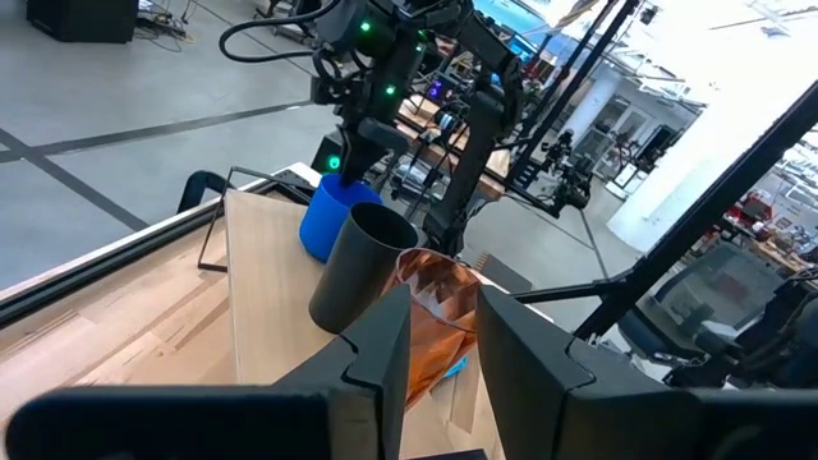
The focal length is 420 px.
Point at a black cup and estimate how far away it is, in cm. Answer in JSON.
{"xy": [358, 268], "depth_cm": 39.4}
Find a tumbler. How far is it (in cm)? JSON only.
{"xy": [441, 300], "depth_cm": 34.7}
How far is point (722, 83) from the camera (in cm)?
442.6
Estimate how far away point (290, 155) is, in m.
3.223
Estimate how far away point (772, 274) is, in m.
2.209
